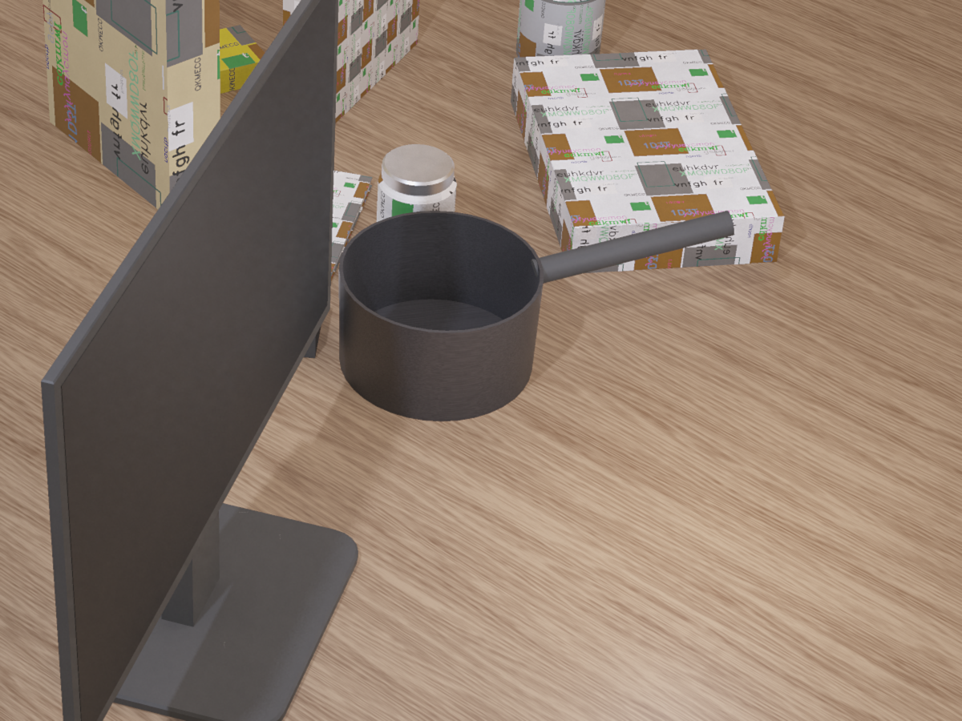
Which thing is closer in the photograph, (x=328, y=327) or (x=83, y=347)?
(x=83, y=347)

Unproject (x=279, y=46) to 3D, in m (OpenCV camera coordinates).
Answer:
(-0.137, -0.215, 1.677)

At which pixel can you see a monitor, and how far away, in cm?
(197,416), 167.2 cm

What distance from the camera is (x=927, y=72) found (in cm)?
251.3

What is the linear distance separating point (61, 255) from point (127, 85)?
164 millimetres

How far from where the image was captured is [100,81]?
223.4cm

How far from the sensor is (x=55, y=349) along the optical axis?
2076mm

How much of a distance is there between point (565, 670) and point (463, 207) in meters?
0.595

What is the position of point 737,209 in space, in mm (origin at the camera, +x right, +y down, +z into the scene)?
(230, -136, 2207)

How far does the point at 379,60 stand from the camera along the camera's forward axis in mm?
2420

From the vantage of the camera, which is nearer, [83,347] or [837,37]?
[83,347]

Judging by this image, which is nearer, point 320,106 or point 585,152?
point 320,106

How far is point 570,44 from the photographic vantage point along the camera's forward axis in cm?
243.3

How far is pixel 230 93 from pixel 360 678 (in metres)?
0.796

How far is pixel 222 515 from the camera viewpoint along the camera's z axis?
1.912m

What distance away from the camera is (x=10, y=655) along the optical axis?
5.889ft

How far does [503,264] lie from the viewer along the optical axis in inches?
83.01

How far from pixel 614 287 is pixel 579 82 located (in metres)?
0.263
